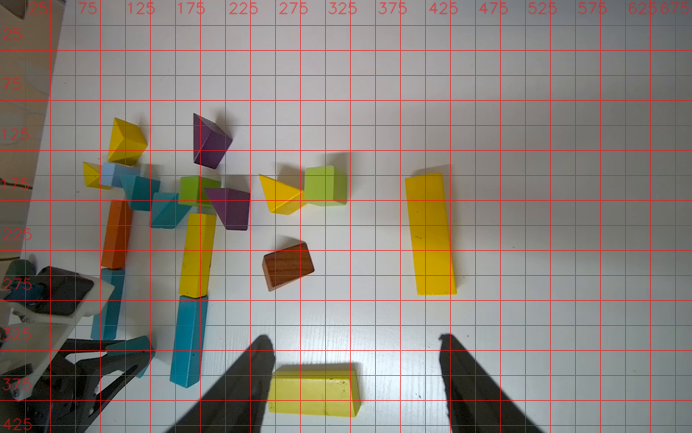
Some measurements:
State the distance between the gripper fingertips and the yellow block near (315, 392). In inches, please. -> 6.3
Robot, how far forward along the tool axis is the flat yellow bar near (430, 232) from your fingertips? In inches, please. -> 4.1
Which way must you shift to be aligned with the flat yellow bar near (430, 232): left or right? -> right
